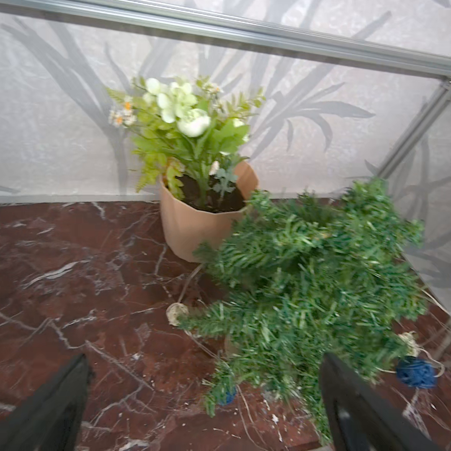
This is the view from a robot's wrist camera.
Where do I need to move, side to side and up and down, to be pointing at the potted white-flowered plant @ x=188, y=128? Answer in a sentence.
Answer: The offset is 2.2 centimetres to the left and 3.1 centimetres up.
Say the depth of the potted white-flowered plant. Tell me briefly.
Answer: It's about 37.3 centimetres away.
